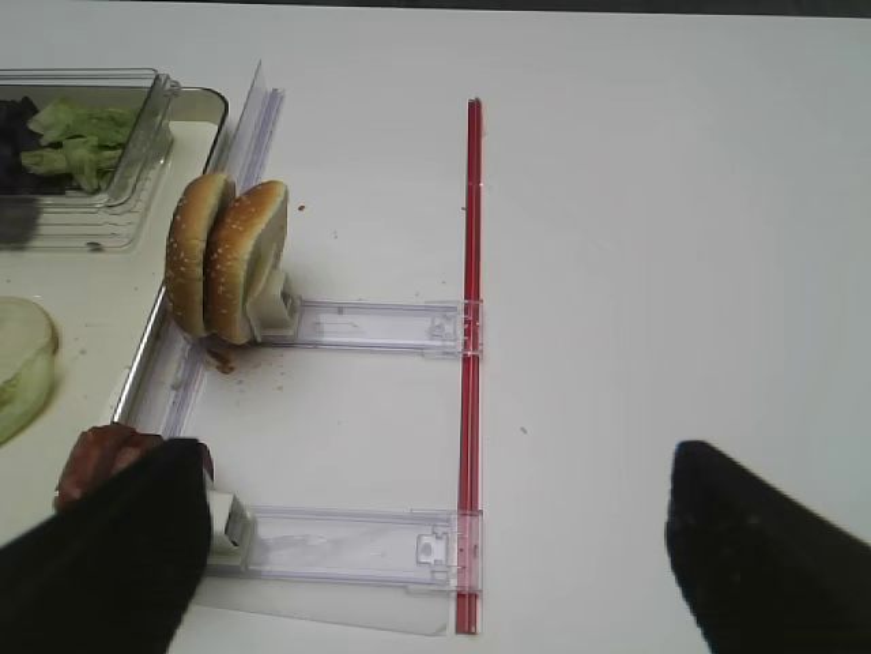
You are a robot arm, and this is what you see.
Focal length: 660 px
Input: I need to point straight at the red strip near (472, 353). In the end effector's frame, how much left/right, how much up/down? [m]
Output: 0.022 to the right, 0.098 down
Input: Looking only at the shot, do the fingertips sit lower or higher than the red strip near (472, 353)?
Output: lower
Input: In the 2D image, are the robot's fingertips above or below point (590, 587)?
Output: above
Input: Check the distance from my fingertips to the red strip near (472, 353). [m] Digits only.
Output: 0.279
